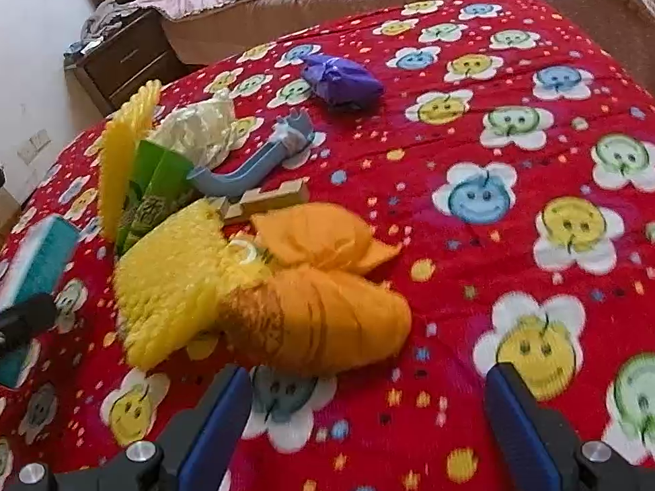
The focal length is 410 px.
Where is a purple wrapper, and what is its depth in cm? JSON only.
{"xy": [341, 82], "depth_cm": 21.8}
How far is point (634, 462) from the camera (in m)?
0.09
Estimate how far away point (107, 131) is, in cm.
18.4
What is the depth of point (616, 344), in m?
0.12
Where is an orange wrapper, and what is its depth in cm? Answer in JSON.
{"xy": [323, 300], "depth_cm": 12.7}
